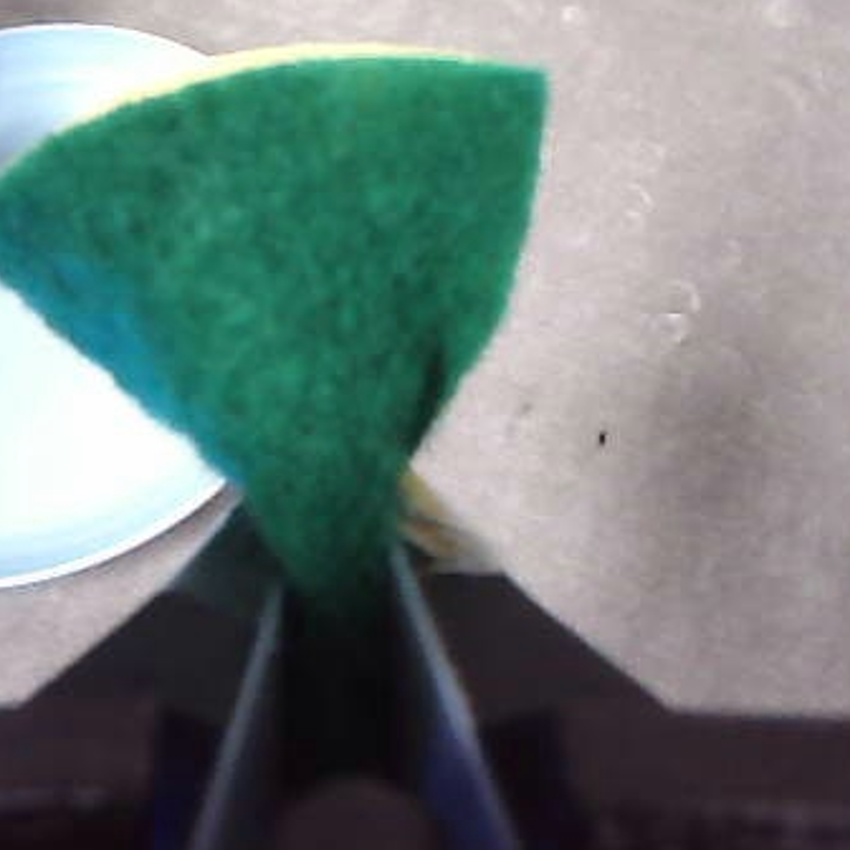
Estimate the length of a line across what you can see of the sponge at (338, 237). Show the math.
Real size ≈ 4.8 cm
Endpoints: (153, 413), (518, 67)
Size in the image = √((518 − 153)² + (413 − 67)²) = 503 px
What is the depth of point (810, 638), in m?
0.31
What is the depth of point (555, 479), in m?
0.34
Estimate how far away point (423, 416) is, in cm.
10.3
